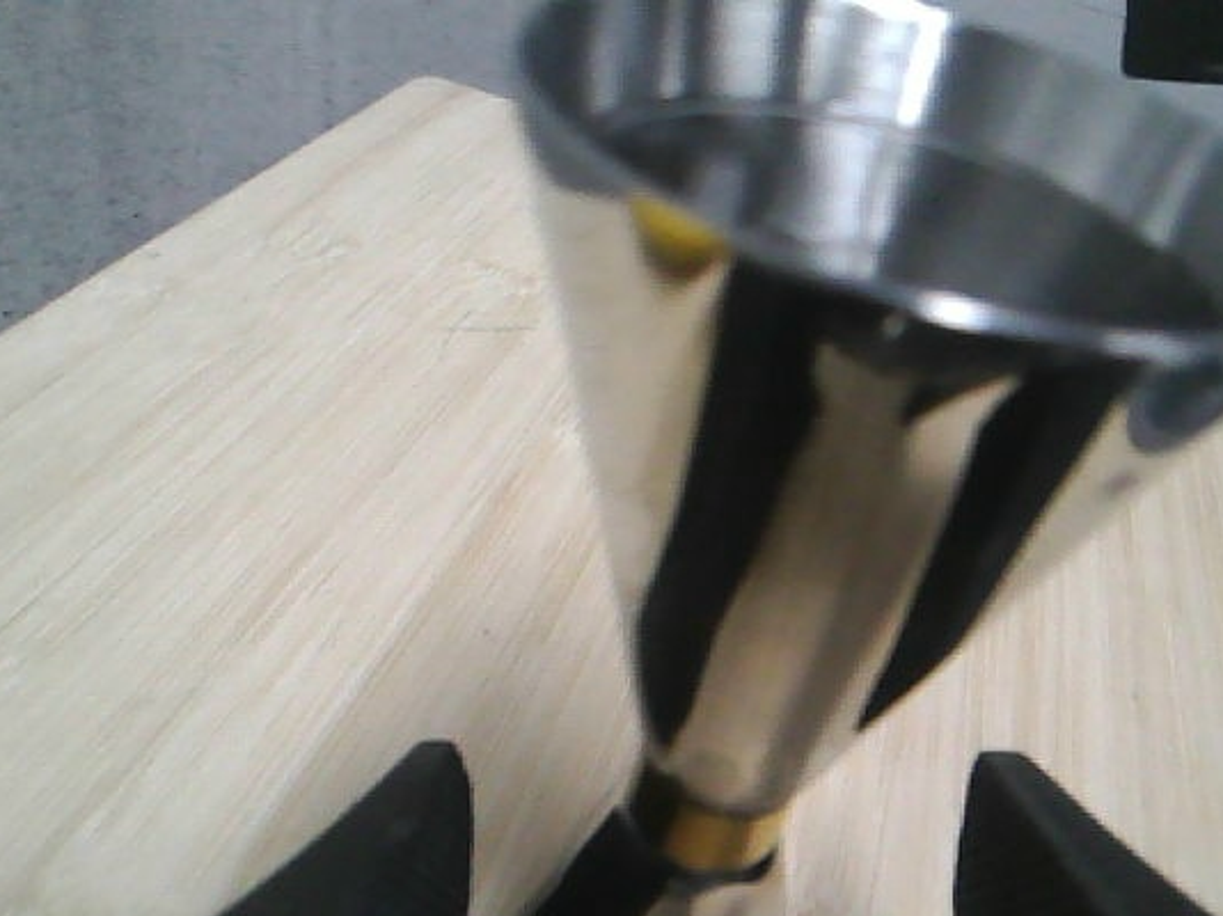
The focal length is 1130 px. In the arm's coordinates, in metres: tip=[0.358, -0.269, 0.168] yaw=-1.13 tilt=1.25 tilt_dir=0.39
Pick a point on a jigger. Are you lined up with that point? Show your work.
Jigger: at (811, 296)
Going straight down, the gripper lands at: (699, 896)
Offset right in the picture: about -0.009 m (as if seen from straight overhead; perspective puts the point's pixel right of the landing spot)
Offset up in the picture: about -0.027 m (as if seen from straight overhead; perspective puts the point's pixel above the landing spot)
Picture right, in the arm's axes = (cos(yaw), sin(yaw)) = (cos(-1.13), sin(-1.13)) = (0.427, -0.904)
Picture up, in the arm's axes = (-sin(yaw), cos(yaw)) = (0.904, 0.427)
Move = offset right * picture right + offset up * picture up = -0.009 * (0.427, -0.904) + (-0.027) * (0.904, 0.427) = (-0.028, -0.003) m
Target = tip + move = (0.358, -0.269) + (-0.028, -0.003) = (0.330, -0.272) m
Length of the move = sqrt((-0.028)^2 + (-0.003)^2) = 0.028 m
Lined up (within 0.02 m)? 0.028 >= 0.02, so no
